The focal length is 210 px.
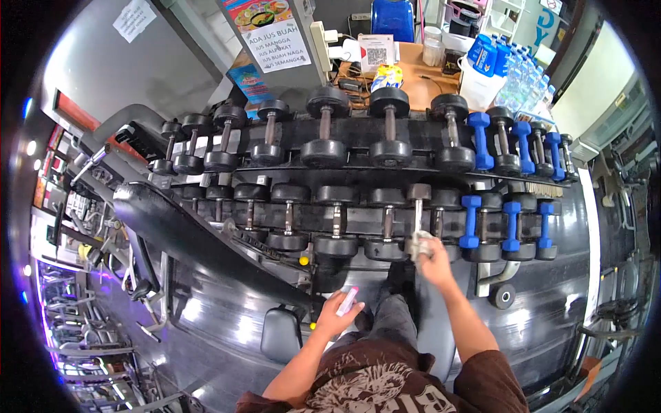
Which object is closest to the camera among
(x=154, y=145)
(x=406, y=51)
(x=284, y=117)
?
(x=284, y=117)

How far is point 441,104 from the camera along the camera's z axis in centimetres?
56.0

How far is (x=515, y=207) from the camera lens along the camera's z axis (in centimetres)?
62.4

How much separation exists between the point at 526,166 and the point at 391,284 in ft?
3.446

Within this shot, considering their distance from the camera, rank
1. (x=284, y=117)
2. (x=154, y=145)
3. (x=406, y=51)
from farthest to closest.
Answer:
(x=154, y=145), (x=406, y=51), (x=284, y=117)

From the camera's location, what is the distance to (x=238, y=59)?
935 millimetres

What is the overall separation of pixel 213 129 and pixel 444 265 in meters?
1.082

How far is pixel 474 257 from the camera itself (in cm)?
73.3

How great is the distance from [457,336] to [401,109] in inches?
27.61

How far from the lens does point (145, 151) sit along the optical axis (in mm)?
1276

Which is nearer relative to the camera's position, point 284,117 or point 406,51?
point 284,117

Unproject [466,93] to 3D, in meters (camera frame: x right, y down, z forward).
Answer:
(0.520, -0.472, 0.670)

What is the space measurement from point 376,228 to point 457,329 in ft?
1.925

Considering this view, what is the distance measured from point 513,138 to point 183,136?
63.98 inches

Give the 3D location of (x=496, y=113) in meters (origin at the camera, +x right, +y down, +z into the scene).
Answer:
(0.542, -0.331, 0.535)

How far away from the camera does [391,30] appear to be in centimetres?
164.7

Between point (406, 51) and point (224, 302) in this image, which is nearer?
point (406, 51)

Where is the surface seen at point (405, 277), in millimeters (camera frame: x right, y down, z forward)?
(405, 429, 1236)

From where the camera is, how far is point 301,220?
3.227 feet

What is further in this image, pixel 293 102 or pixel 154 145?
pixel 154 145

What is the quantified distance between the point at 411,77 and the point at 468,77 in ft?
1.039

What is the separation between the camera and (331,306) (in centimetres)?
46.9

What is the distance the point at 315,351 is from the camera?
1.320 ft
